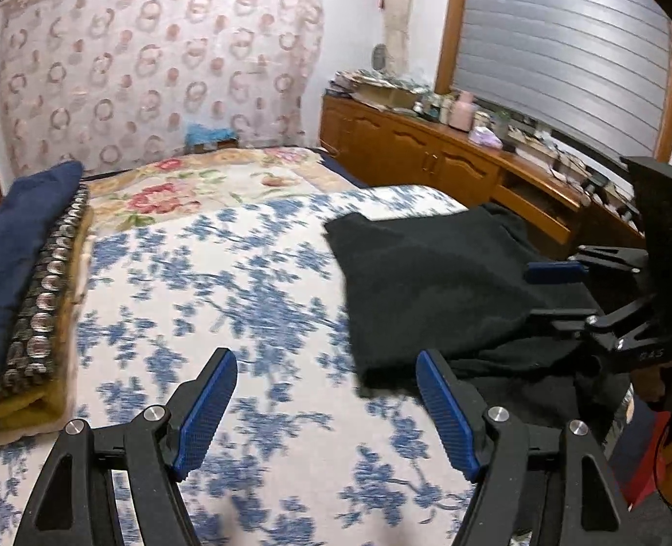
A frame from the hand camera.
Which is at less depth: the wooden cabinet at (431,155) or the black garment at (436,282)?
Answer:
The black garment
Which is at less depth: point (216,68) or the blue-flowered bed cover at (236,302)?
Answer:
The blue-flowered bed cover at (236,302)
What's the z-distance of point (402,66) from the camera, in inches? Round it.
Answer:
66 inches
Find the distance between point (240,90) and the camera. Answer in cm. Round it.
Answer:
162 centimeters
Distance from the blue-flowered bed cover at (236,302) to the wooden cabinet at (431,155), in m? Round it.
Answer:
1.41 meters
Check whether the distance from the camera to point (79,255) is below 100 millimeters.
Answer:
No
